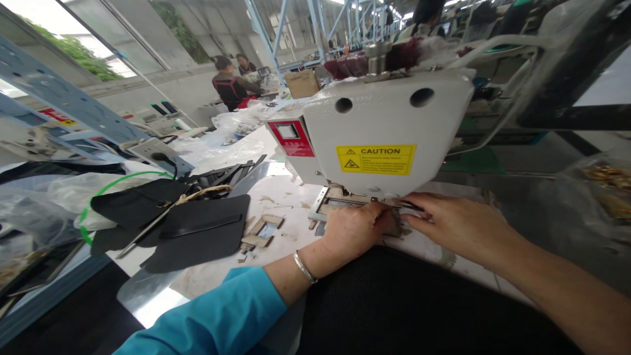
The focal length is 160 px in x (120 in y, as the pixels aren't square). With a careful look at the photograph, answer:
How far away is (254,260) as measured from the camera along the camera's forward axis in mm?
272

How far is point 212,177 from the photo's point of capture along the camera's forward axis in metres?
0.557

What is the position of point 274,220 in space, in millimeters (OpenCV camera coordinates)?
(-83, 118, 326)

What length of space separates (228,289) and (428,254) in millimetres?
262

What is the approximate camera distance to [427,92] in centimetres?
9.2

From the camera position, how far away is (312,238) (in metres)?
0.281

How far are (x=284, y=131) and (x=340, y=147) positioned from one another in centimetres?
5.7

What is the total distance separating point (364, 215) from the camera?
0.665ft

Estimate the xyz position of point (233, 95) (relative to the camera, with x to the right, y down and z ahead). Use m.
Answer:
(-1.096, -1.448, 2.177)

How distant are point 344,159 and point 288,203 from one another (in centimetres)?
24.8

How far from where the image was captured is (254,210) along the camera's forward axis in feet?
1.200

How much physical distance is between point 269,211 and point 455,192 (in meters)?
0.367

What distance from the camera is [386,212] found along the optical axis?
0.240 metres

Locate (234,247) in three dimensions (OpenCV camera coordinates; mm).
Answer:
(-150, 175, 297)

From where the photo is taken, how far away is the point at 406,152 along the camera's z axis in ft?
0.402

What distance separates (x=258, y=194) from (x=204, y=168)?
38.8 cm

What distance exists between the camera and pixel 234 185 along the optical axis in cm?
48.2

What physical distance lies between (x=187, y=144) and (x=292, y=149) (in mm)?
1116
